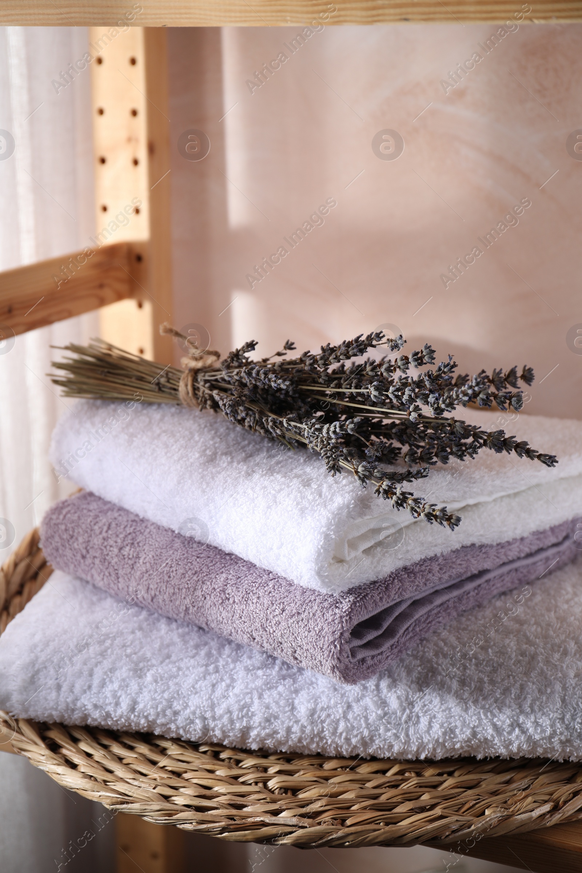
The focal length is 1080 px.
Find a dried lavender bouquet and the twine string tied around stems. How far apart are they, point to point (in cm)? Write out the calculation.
Dried lavender bouquet: at (325, 404), depth ≈ 63.2 cm
Twine string tied around stems: at (190, 364), depth ≈ 68.7 cm
Gap across the image ≈ 8.8 cm
Depth gap = 68.7 − 63.2 = 5.5 cm
Distance = √(gap across the image² + depth gap²) = √(8.8² + 5.5²) = 10.4 cm
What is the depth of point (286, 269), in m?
0.860
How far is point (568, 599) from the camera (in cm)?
64.9
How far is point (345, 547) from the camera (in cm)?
56.1
